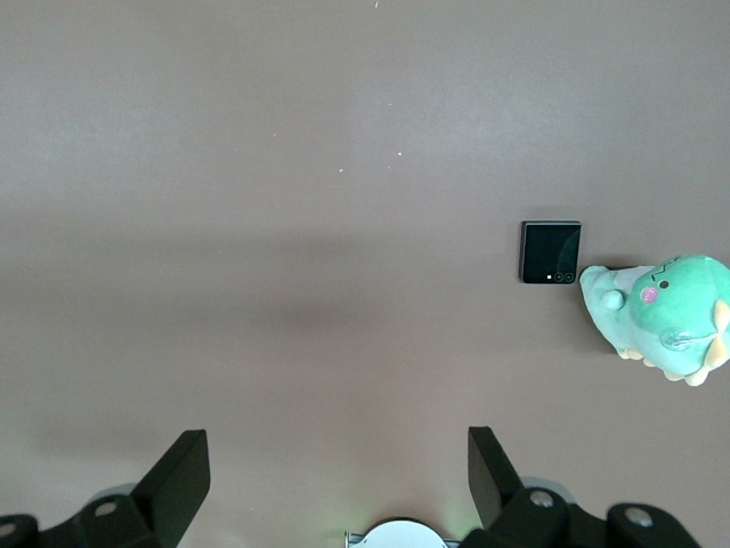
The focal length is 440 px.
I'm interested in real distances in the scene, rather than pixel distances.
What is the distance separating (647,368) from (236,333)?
23.45 inches

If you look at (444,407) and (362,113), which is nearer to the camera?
(362,113)

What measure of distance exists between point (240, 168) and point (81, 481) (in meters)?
0.606

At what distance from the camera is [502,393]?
64.8 centimetres

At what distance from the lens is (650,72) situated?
533mm

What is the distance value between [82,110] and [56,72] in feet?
0.183

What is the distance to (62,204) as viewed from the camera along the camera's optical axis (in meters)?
0.628

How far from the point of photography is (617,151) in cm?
55.7

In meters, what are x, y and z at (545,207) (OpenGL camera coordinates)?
(0.235, 0.091, -0.581)

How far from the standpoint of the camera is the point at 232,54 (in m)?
0.564

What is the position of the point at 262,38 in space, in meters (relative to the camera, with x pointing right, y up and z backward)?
(-0.133, 0.301, -0.556)

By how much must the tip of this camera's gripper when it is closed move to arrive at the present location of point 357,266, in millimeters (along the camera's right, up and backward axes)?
(-4, 73, -455)

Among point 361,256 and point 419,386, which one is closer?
point 361,256

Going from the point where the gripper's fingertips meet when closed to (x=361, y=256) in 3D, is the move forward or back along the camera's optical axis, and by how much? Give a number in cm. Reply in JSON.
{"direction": "forward", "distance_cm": 45.1}

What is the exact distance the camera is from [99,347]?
0.680m

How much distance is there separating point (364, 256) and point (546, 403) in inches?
13.59

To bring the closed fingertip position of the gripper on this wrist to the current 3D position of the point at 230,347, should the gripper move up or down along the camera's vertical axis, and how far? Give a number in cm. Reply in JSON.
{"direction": "down", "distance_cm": 4.8}

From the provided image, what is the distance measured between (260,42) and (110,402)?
0.590 meters

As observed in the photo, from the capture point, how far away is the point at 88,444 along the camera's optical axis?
0.726m

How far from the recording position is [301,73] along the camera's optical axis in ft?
1.847

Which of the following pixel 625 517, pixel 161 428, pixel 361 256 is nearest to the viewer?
pixel 625 517

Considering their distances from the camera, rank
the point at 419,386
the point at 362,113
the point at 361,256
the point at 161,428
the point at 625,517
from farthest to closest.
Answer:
the point at 161,428 → the point at 419,386 → the point at 361,256 → the point at 362,113 → the point at 625,517

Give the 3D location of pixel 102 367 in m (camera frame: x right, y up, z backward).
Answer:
(-0.418, -0.143, -0.688)

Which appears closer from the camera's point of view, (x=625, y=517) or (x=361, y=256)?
(x=625, y=517)

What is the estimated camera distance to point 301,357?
658 millimetres

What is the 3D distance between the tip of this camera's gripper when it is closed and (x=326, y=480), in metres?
0.608

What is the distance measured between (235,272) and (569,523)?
0.589 meters
